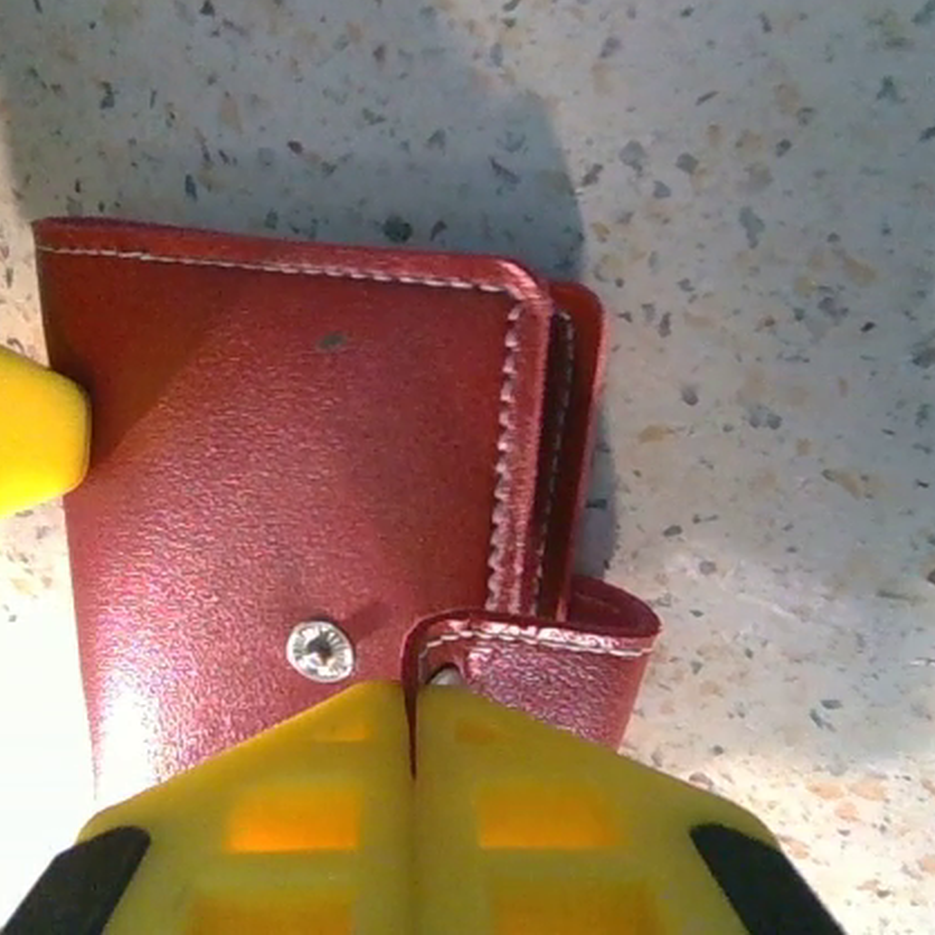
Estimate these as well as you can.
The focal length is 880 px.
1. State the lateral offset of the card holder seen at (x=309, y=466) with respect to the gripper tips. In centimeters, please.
1.3 centimeters left
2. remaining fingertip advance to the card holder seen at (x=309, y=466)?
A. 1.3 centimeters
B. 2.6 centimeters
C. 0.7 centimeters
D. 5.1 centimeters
B
